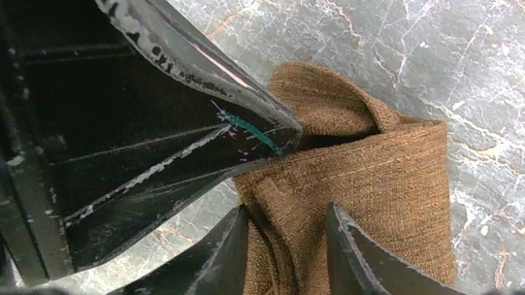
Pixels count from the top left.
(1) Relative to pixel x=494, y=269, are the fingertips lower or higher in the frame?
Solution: higher
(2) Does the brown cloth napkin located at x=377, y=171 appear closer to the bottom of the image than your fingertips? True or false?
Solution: false
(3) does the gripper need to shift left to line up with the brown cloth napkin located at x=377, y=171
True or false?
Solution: false
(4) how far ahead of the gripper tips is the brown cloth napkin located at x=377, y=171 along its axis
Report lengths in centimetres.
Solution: ~1.1 cm
